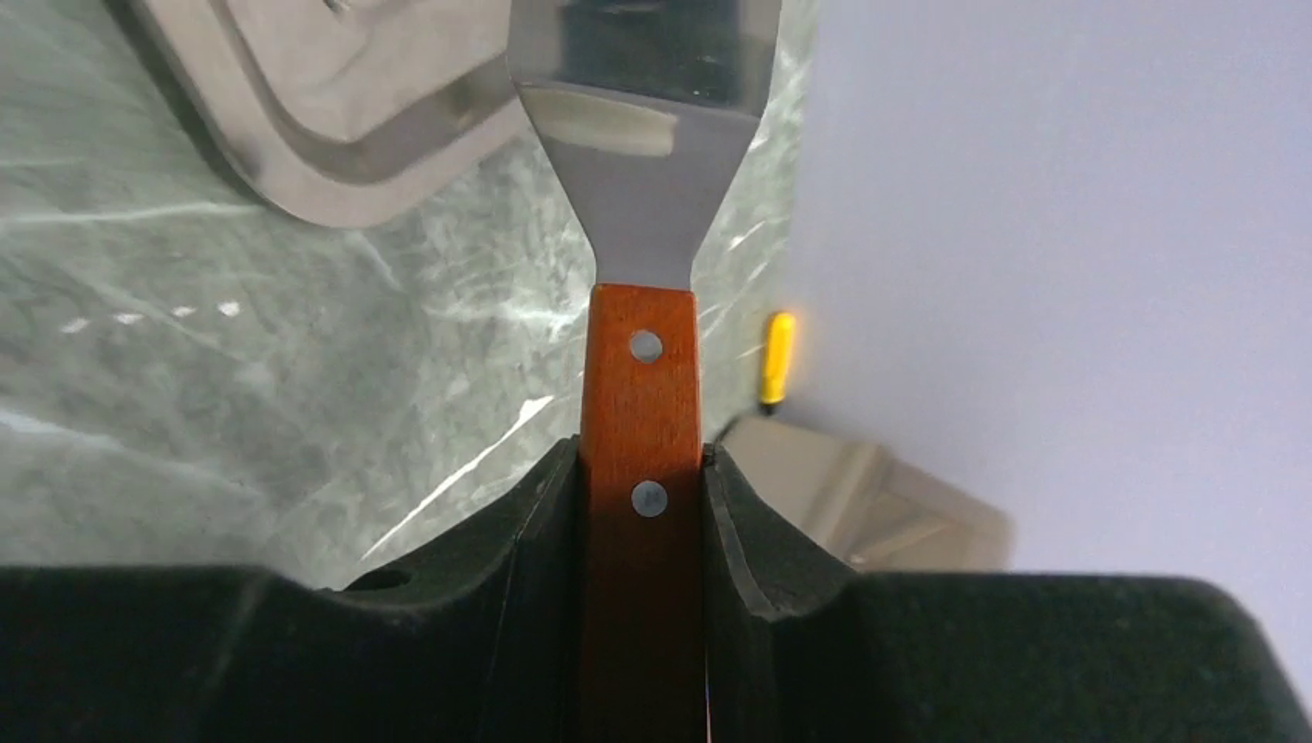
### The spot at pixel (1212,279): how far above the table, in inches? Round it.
about 10 in

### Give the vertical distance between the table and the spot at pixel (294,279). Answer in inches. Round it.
about 0 in

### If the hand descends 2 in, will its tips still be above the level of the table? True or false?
true

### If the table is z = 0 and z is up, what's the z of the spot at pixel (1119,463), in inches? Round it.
about 11 in

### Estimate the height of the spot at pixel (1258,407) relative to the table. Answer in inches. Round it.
about 12 in

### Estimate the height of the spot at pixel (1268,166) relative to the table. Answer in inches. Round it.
about 10 in

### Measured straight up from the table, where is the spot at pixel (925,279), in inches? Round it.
about 4 in

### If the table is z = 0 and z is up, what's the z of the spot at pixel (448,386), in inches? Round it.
about 0 in

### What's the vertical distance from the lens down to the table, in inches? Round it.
about 6 in

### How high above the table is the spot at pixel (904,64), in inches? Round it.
about 2 in

